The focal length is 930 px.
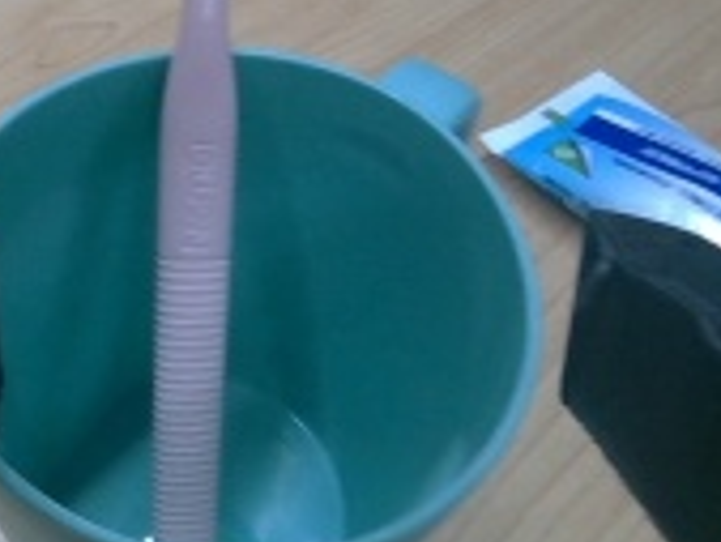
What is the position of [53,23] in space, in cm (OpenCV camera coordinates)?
(-9.9, -8.0, 28.9)

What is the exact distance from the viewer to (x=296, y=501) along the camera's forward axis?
0.687 feet

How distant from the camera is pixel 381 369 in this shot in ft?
0.608

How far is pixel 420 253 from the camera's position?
0.164 m

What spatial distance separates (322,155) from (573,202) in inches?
4.99

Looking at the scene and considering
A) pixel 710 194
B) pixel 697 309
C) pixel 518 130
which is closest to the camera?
pixel 697 309

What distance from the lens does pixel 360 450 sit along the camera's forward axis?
0.200m

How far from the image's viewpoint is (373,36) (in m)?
0.315

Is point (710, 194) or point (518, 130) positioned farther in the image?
point (518, 130)

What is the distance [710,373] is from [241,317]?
0.126 metres

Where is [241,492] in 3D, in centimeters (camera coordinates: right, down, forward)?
(-2.8, 5.0, 20.8)

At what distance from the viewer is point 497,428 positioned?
0.335 ft

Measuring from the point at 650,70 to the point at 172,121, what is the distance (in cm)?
22.4

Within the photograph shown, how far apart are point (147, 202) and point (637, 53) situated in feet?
0.727

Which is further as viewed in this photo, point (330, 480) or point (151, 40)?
point (151, 40)

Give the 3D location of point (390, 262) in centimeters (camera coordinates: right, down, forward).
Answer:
(0.5, -0.1, 17.1)

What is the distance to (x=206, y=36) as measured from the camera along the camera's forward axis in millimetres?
152

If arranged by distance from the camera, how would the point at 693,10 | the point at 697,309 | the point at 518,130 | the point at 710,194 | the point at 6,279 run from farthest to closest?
the point at 693,10, the point at 518,130, the point at 710,194, the point at 6,279, the point at 697,309

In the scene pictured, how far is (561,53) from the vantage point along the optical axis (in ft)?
1.077

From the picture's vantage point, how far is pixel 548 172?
27.6cm

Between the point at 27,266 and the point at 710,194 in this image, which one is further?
the point at 710,194

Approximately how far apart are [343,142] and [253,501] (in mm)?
89
